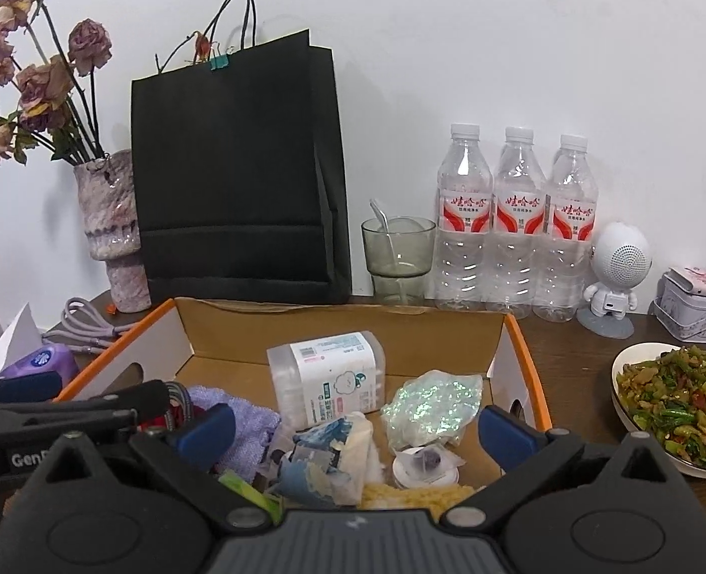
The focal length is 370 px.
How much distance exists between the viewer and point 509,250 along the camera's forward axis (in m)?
0.399

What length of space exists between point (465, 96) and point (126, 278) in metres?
0.522

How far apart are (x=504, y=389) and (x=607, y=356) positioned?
18.3cm

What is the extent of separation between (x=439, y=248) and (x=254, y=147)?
0.771ft

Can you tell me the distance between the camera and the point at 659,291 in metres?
0.407

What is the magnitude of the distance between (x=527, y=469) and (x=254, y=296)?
0.387 metres

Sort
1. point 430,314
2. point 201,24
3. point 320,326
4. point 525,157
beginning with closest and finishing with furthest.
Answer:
point 430,314, point 320,326, point 525,157, point 201,24

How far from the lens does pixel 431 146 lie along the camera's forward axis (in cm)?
42.7

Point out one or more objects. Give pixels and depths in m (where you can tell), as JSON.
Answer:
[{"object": "purple cloth", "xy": [241, 420]}, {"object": "crumpled blue-white wrapper", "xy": [329, 455], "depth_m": 0.165}, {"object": "glittery bag", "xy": [430, 405], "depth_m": 0.232}, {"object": "small round jar", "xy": [425, 462], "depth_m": 0.202}, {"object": "cotton-swab box", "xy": [329, 377], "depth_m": 0.260}, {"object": "white robot speaker", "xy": [618, 269], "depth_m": 0.352}]

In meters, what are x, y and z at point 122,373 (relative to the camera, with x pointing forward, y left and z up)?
(0.279, 0.205, -0.072)

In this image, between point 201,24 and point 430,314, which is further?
point 201,24

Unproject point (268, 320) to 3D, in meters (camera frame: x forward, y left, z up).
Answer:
(0.344, 0.080, -0.031)

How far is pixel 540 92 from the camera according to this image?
0.363 m

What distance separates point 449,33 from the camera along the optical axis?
36.1cm

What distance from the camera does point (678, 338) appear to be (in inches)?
13.71

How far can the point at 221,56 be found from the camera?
0.341 meters

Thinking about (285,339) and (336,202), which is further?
(336,202)

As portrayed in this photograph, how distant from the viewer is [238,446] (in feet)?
0.788
